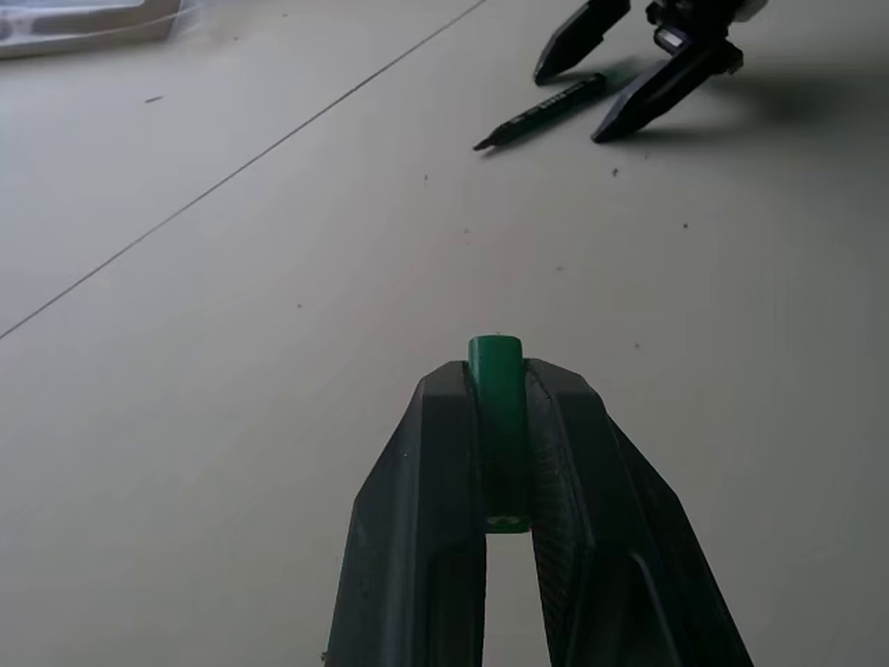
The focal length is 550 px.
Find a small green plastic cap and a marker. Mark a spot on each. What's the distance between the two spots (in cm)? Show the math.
Small green plastic cap: pixel (495, 355), depth ~ 9.4 cm
Marker: pixel (588, 91), depth ~ 31.0 cm
Offset across the image ~ 16.1 cm
Depth offset = 31.0 - 9.4 = 21.6 cm
Total distance = sqrt(offset across the image**2 + depth offset**2) = sqrt(16.1**2 + 21.6**2) = 26.9 cm
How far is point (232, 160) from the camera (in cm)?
30.5
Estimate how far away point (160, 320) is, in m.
0.235
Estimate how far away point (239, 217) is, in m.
0.275
